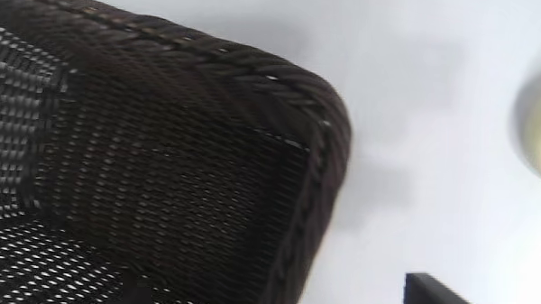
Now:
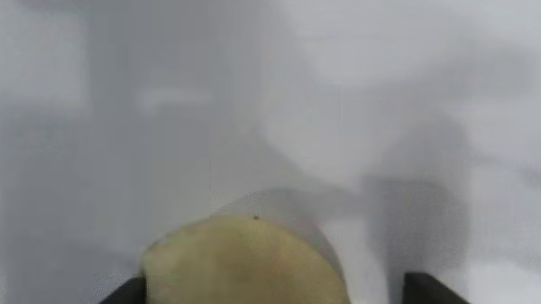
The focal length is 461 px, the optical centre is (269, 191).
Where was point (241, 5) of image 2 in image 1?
out of view
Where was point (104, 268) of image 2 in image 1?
[483, 84]
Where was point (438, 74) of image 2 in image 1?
out of view
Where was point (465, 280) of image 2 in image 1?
out of view
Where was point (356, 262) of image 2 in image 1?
out of view
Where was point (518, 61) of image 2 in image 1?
out of view
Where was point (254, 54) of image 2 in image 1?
out of view
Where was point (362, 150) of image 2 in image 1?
out of view
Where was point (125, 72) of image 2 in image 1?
out of view
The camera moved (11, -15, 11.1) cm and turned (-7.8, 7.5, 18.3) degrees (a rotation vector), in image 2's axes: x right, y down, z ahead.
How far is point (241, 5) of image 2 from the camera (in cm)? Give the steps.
Match in image 1: out of view, so can't triangulate
Depth by eye ≈ 13.3 cm
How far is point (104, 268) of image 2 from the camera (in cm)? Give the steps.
Match in image 1: (483, 84)
Lens distortion: small
Corrected for the turn = (483, 84) rotated by (7.8, -7.5, -18.3) degrees = (369, -31)
Shift in y = -31 - 268 = -299 px
Pixels from centre = -31 - 191 = -222 px
Depth = (focal length * move down - pixels from centre * move ahead) / shift = (461 * (-15) - (-222) * 11.1) / (-299) = (-6915 - (-2464.2)) / (-299) = -4450.8 / (-299) = 14.9 cm
